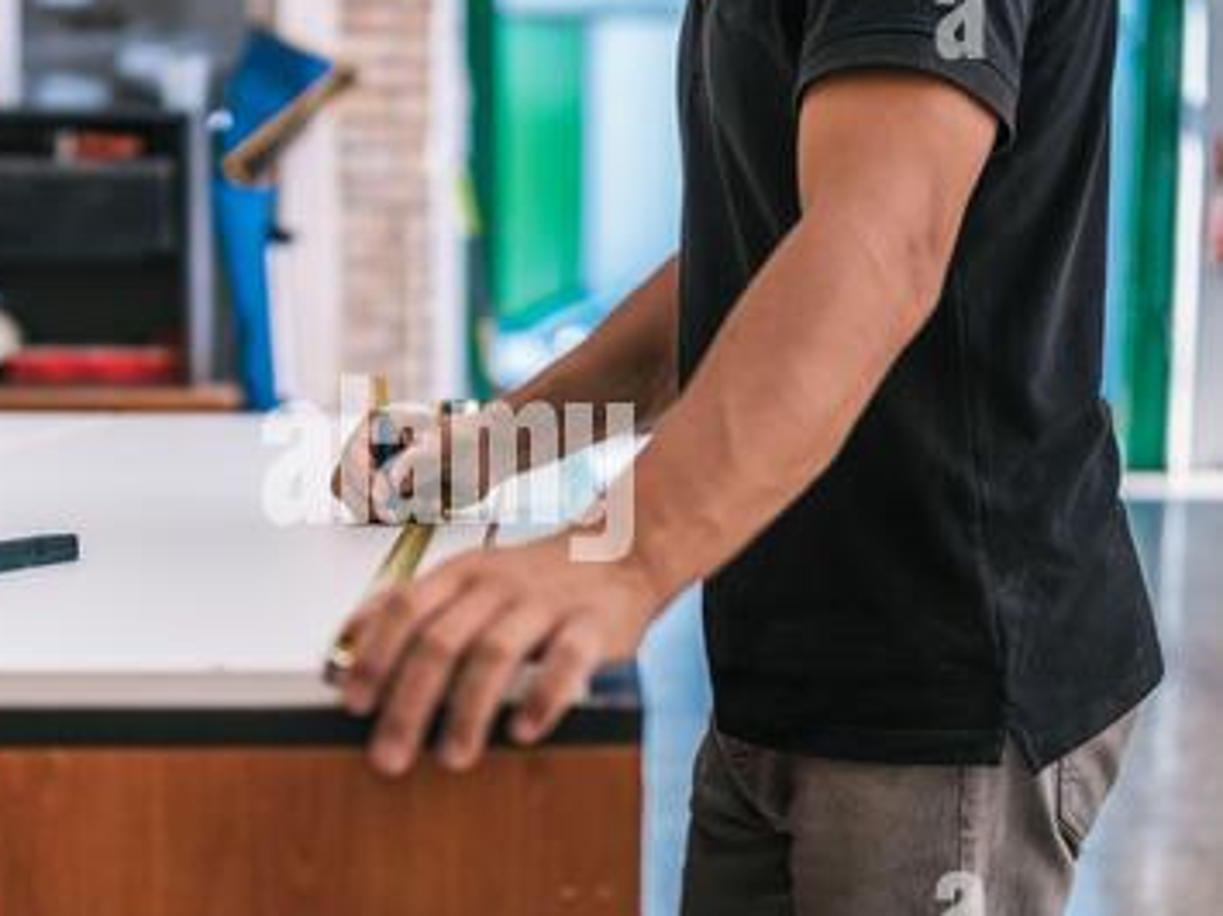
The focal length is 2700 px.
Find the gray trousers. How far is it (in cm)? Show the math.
Location: (883, 869)
Opposite edges: (687, 890), (1080, 852)
Size in the image = √((1080 - 687)² + (890 - 852)²) = 395 px
Real size ≈ 30.0 cm
Distance = focal length × real size / size in the image = 2700 × 30.0 / 395 = 205.1 cm
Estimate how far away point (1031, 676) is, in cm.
201.6
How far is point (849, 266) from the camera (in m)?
1.764
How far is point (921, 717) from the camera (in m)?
2.005
